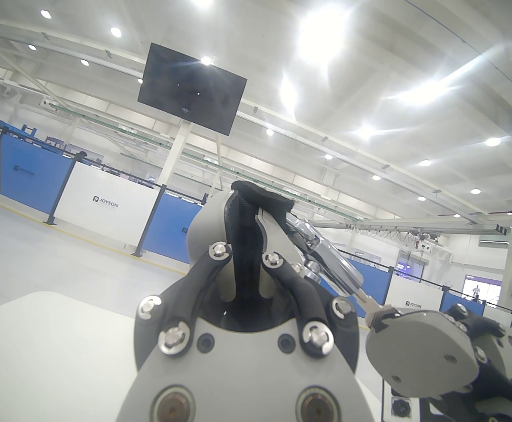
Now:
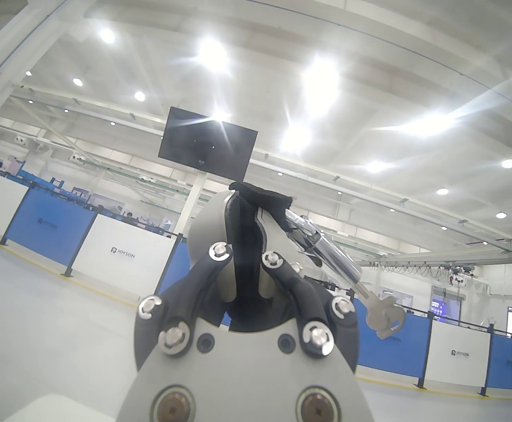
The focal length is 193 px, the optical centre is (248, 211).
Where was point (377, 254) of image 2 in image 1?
[355, 218]
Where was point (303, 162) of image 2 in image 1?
[293, 120]
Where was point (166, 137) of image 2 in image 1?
[146, 81]
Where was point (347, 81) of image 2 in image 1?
[348, 33]
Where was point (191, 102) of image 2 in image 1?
[175, 41]
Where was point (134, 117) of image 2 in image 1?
[110, 55]
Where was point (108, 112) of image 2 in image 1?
[81, 49]
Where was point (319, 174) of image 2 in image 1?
[308, 135]
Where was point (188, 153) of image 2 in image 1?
[172, 100]
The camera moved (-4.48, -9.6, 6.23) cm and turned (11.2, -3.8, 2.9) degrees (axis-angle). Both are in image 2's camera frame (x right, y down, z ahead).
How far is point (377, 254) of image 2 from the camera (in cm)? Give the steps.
Same point in image 1: (355, 218)
Lens distortion: small
With the camera's turn undone = (355, 218) rotated by (-11.2, 3.8, -2.9) degrees = (377, 251)
Disparity in y = 251 - 254 = -3 px, too small to triangulate
Depth by eye: about 570.7 cm
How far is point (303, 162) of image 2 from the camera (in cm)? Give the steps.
Same point in image 1: (293, 120)
Lens distortion: small
With the camera's turn undone = (293, 120) rotated by (-11.2, 3.8, -2.9) degrees = (300, 159)
Disparity in x = 300 - 303 = -3 px, too small to triangulate
Depth by eye: about 469.4 cm
